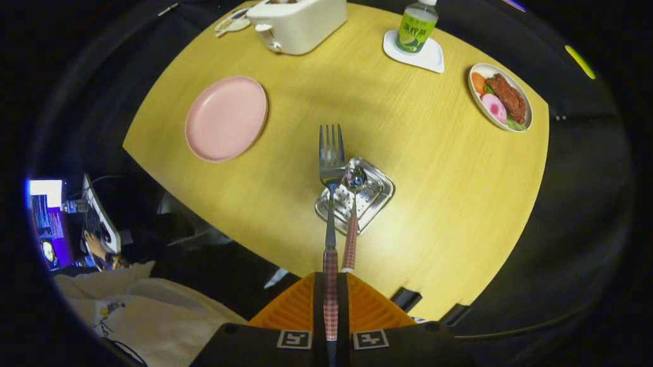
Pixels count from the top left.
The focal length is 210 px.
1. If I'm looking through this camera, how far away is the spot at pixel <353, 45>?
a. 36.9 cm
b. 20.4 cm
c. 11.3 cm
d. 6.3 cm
a
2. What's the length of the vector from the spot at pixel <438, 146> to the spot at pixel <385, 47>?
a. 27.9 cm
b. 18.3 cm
a
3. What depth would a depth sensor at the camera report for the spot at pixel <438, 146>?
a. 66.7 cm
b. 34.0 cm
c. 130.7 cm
b
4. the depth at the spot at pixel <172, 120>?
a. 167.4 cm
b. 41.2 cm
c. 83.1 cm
b
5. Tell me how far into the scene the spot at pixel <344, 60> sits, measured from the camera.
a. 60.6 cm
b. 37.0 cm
b
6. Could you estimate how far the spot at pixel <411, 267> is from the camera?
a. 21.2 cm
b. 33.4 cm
b
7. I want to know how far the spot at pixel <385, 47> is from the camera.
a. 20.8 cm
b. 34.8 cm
b
